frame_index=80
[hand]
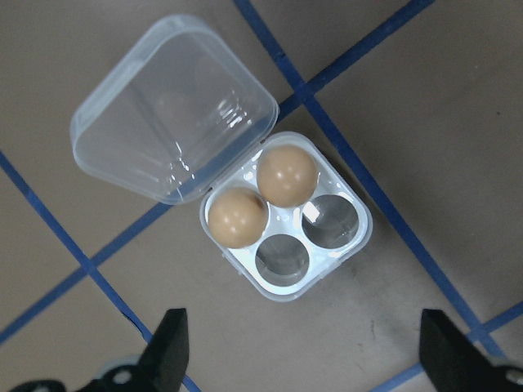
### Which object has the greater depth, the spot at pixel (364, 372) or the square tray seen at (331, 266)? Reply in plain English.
I'd go with the spot at pixel (364, 372).

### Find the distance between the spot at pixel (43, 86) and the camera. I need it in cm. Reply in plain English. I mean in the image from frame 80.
30.2 cm or so.

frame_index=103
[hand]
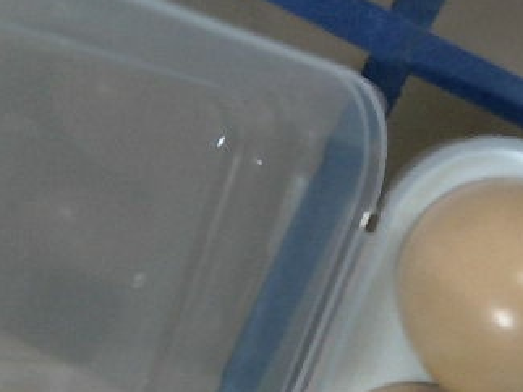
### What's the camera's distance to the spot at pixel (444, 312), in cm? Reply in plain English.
The depth is 12.9 cm.

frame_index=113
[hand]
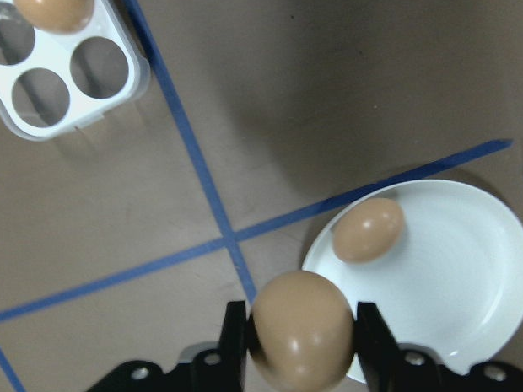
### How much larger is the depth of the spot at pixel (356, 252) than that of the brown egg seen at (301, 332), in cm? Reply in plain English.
Approximately 13.7 cm.

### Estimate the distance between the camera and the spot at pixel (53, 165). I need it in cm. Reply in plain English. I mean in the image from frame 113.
The camera is 30.3 cm from the spot at pixel (53, 165).

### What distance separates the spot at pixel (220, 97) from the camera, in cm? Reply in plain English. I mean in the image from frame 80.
Maybe 28.8 cm.

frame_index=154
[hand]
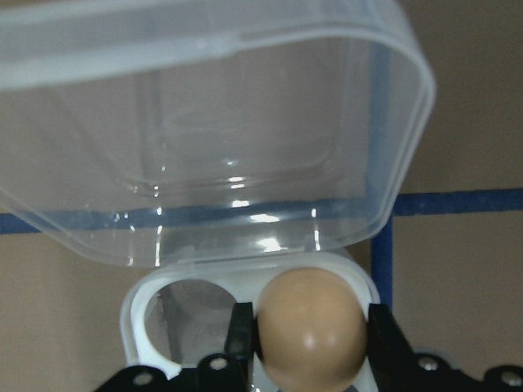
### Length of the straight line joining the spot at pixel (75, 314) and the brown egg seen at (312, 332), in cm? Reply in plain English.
My estimate is 12.6 cm.

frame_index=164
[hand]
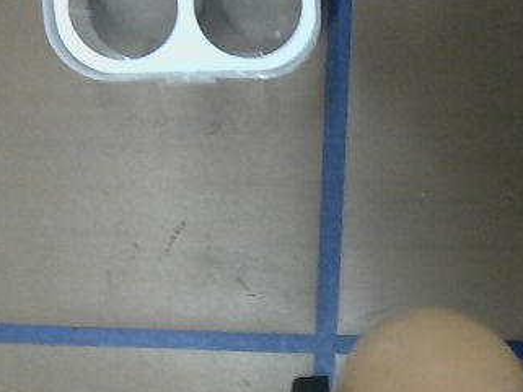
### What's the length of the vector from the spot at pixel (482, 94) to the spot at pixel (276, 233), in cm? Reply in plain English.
About 10.7 cm, straight-line.

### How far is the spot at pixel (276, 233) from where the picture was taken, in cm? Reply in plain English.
I'd estimate 33.3 cm.

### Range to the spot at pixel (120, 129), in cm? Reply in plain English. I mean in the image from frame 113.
I'd estimate 29.5 cm.

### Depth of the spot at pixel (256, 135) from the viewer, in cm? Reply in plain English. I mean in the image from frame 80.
That's 29.0 cm.

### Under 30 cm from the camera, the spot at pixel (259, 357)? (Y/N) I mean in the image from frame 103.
Y

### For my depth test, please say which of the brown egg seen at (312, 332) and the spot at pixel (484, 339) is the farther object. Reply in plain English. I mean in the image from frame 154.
That would be the spot at pixel (484, 339).

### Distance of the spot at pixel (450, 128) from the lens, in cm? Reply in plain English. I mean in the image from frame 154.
Its depth is about 17.4 cm.

